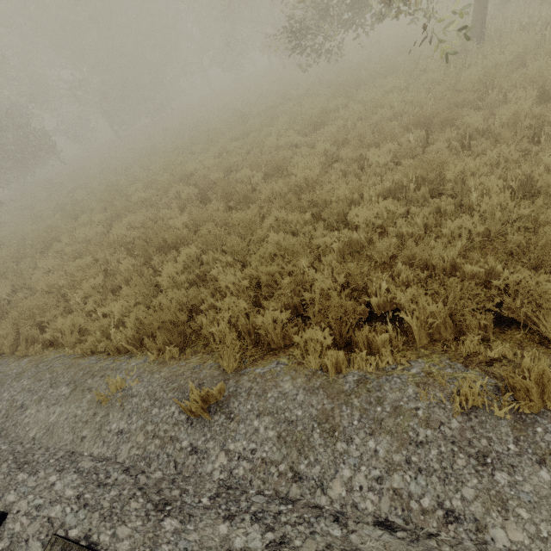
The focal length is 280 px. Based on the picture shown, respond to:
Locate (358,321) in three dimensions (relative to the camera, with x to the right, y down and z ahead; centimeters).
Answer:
(98, 54, 325)

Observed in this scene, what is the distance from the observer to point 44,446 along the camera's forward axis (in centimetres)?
313

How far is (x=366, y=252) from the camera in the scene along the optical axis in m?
4.06

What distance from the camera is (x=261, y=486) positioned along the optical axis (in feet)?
6.99

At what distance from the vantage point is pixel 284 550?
1729 mm

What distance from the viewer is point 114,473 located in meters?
2.55

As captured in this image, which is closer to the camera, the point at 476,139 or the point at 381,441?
the point at 381,441

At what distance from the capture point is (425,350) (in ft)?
9.32

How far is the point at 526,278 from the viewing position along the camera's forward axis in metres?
2.77

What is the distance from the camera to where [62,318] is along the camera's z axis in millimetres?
5562

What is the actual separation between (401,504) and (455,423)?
680mm

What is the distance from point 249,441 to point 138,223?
23.5 ft

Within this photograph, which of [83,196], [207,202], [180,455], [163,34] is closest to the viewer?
[180,455]

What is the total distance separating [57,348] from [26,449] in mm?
2660

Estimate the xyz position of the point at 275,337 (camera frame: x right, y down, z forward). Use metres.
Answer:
(0.01, 0.79, 3.52)

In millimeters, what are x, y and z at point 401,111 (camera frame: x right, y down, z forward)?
(3299, -4290, 7207)

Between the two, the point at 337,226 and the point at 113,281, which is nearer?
the point at 337,226

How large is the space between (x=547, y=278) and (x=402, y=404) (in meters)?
1.97

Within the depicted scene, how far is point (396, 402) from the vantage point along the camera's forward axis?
2.25 m

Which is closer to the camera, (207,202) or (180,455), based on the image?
(180,455)

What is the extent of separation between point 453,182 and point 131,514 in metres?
5.71

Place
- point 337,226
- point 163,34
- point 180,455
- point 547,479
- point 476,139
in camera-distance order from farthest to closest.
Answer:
point 163,34 → point 476,139 → point 337,226 → point 180,455 → point 547,479

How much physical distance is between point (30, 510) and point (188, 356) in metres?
1.92
